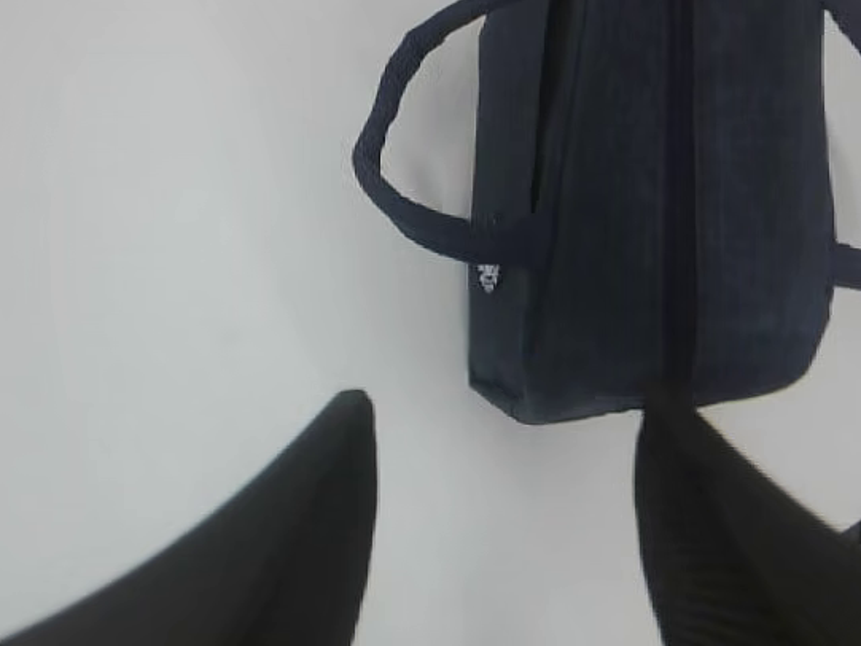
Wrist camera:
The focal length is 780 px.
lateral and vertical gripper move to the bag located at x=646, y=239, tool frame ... Right: 5.1 centimetres, down: 2.5 centimetres
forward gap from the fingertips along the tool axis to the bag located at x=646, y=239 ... 16.3 centimetres
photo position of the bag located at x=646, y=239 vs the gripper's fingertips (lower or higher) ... Higher
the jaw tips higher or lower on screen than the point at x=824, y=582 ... Higher
